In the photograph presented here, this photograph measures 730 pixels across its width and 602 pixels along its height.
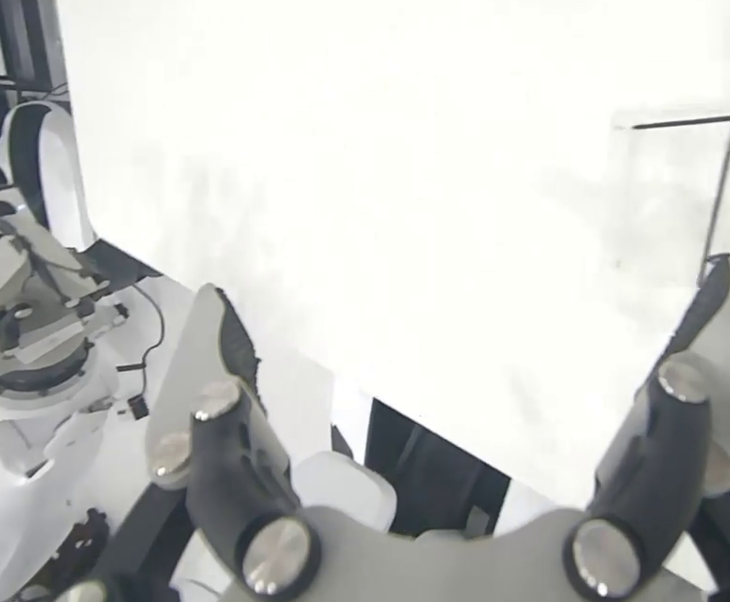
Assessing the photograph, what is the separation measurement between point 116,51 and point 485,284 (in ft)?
1.571

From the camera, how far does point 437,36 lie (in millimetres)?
246

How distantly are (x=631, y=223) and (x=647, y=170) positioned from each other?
2.9 cm

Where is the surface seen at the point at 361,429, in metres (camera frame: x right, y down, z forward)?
(0.012, 0.271, 0.966)

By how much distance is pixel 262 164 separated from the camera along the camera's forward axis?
39.6 centimetres

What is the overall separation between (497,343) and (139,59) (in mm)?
463

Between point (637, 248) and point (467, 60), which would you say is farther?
point (467, 60)

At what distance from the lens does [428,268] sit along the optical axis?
306 mm

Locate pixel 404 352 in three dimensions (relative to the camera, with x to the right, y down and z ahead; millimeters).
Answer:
(39, 39, 346)

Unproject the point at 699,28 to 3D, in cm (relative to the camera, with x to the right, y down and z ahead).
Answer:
(15.3, -12.5, 15.7)

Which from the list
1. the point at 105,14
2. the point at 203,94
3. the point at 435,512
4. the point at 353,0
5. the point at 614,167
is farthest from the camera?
the point at 435,512

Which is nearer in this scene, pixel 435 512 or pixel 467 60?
pixel 467 60

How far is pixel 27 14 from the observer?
2028 mm

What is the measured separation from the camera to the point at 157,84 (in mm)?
466

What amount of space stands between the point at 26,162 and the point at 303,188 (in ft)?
5.992

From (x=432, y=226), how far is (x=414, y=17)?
0.440 ft

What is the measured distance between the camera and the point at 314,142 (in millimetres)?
345

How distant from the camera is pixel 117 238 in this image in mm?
629

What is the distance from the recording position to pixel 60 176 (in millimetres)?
1610

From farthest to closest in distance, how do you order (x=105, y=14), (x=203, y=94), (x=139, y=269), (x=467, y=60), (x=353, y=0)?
(x=139, y=269) → (x=105, y=14) → (x=203, y=94) → (x=353, y=0) → (x=467, y=60)

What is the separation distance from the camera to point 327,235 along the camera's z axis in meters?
0.367

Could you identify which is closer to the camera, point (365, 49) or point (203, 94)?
point (365, 49)

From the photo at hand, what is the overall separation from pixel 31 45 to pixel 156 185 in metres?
2.161
